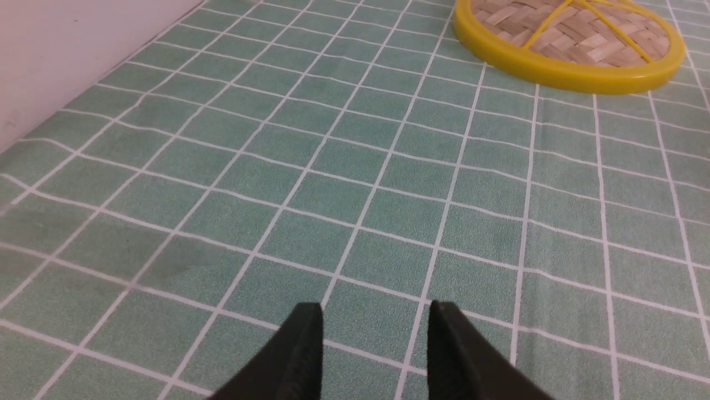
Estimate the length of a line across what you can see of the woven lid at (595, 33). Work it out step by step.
Actual size: about 17.6 cm
Endpoints: (493, 33), (667, 33)
Apparent size = 667 - 493 = 174 px
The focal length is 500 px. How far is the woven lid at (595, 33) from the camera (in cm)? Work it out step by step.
Distance from the camera = focal length * actual size / apparent size = 500 * 17.6 / 174 = 50.6 cm
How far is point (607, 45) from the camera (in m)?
0.460
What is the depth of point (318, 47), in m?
0.474
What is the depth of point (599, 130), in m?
0.397
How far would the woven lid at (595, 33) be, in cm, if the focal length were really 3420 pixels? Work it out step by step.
Distance from the camera = focal length * actual size / apparent size = 3420 * 17.6 / 174 = 345.9 cm
